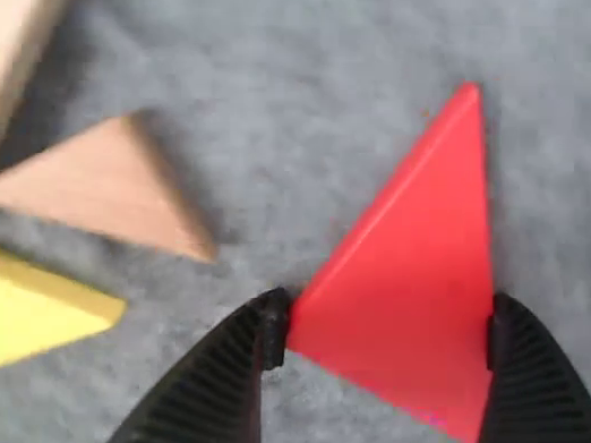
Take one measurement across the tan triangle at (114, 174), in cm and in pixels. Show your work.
Actual size ~ 2.3 cm
Endpoints: (99, 232), (130, 116)
Size in pixels = sqrt((130 - 99)**2 + (232 - 116)**2) = 120 px
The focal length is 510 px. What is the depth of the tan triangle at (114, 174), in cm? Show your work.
Depth = focal length * actual size / size in pixels = 510 * 2.3 / 120 = 9.8 cm
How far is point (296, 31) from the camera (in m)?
0.092
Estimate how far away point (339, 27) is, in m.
0.091
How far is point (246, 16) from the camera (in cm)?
9.1
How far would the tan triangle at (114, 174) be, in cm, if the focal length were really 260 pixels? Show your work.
Depth = focal length * actual size / size in pixels = 260 * 2.3 / 120 = 5.0 cm
